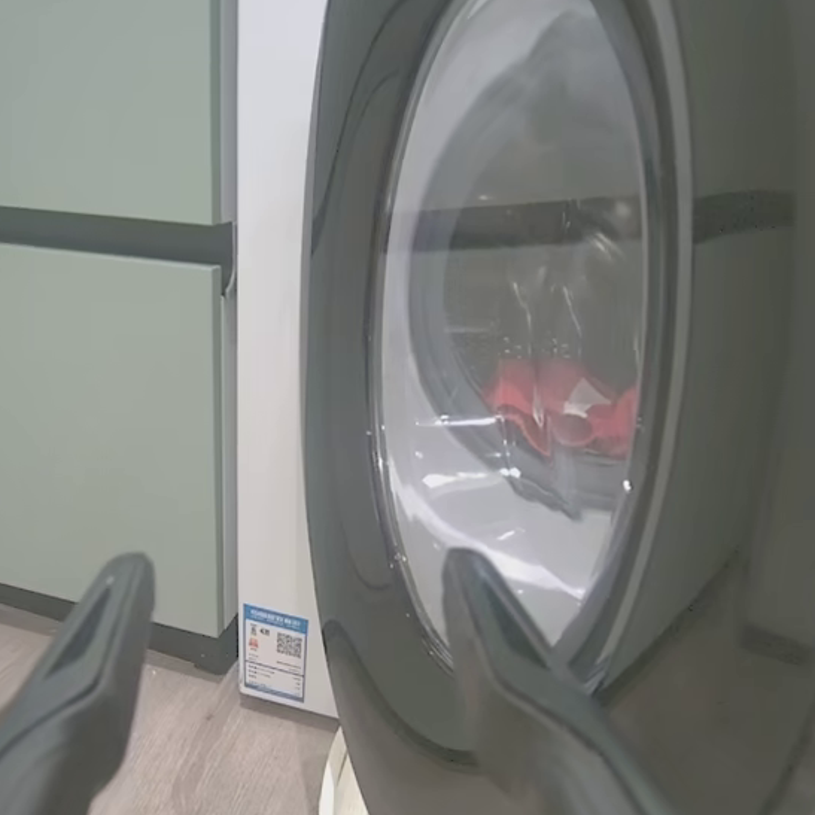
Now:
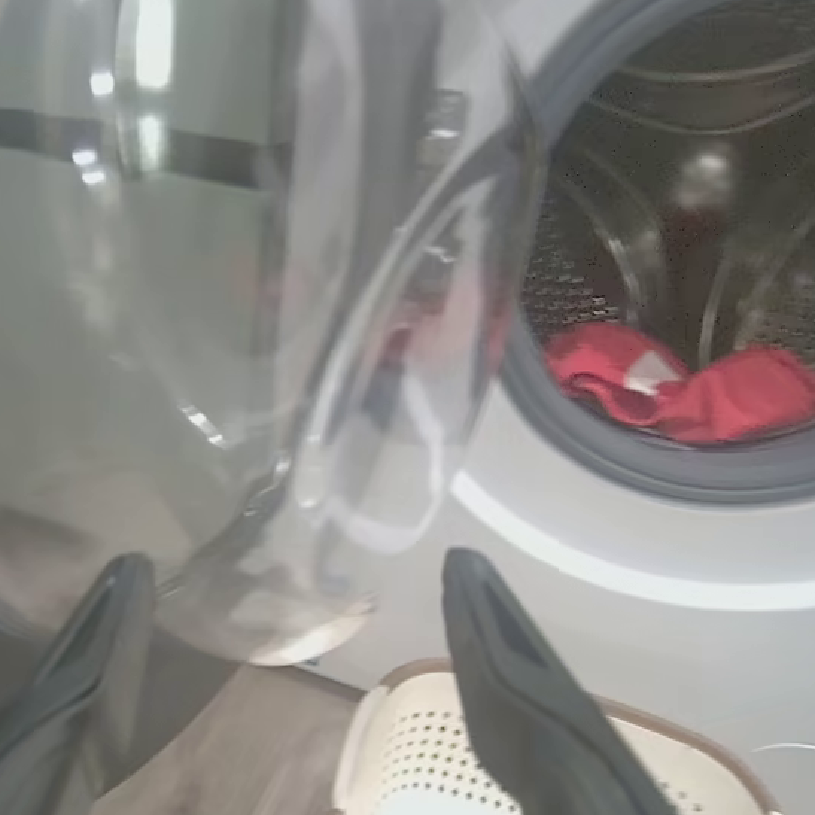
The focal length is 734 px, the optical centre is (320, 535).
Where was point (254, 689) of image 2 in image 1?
[243, 731]
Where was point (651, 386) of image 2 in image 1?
[585, 410]
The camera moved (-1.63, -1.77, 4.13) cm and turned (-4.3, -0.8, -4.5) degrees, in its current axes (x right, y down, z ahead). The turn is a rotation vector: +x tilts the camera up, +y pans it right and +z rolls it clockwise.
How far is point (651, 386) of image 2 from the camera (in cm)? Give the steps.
In image 1: (585, 410)
Lens distortion: small
With the camera's turn undone = (585, 410) rotated by (4.3, 0.8, 4.5) degrees = (612, 374)
Shift in x = 612 − 651 = -39 px
Pixels from centre = 612 − 320 = 292 px
Depth = (focal length × move right − pixels from centre × move ahead) ÷ shift = (734 × (-1.63) − 292 × 4.13) ÷ (-39) = (-1196.42 − 1205.96) ÷ (-39) = -2402.38 ÷ (-39) = 61.6 cm
